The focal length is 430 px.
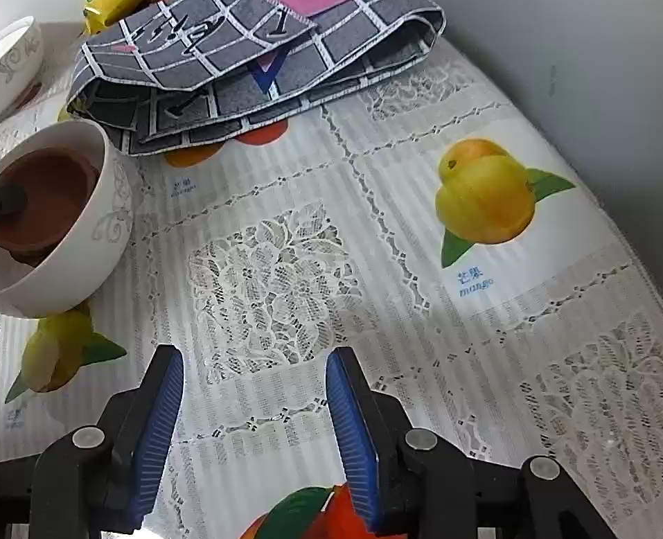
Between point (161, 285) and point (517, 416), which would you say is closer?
point (517, 416)

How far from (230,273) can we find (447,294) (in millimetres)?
103

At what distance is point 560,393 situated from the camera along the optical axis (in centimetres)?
15.1

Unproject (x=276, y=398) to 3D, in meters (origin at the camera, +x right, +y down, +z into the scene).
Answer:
(-0.021, 0.053, 0.171)

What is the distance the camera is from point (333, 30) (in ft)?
0.809

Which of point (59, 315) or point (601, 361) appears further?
point (59, 315)

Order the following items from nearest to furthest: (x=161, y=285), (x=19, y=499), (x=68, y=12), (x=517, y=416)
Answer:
(x=19, y=499)
(x=517, y=416)
(x=161, y=285)
(x=68, y=12)

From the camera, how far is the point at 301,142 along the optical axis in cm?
24.0

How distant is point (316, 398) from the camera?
16.9 centimetres

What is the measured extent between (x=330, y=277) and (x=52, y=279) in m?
0.127

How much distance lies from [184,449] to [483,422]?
0.403 ft

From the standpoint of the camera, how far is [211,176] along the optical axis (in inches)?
9.45

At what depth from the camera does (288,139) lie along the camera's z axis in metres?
0.244

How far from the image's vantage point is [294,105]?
0.809 feet

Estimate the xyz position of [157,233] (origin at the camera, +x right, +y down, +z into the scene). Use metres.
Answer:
(-0.098, -0.020, 0.226)

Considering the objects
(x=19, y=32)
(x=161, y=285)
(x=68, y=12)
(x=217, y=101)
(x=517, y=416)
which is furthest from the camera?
(x=68, y=12)

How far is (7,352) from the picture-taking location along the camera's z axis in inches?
7.89

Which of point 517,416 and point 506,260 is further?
point 506,260

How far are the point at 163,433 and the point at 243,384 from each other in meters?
0.087

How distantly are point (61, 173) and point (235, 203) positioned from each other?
0.335 feet

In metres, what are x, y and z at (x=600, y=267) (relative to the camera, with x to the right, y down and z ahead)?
(0.127, 0.001, 0.171)

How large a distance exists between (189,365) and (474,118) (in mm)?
202

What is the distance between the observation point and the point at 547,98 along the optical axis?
0.363 metres
